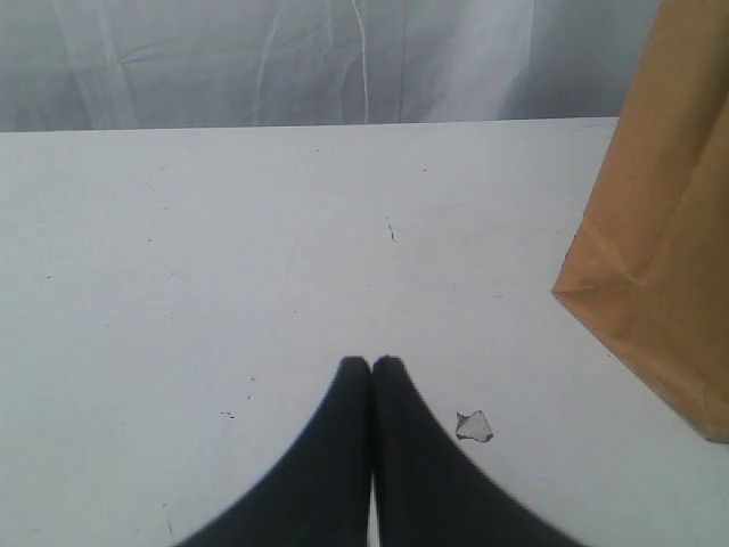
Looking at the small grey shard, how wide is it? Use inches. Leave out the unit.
0.8

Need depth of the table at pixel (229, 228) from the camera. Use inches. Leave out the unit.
19.7

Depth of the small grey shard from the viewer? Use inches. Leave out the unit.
12.5

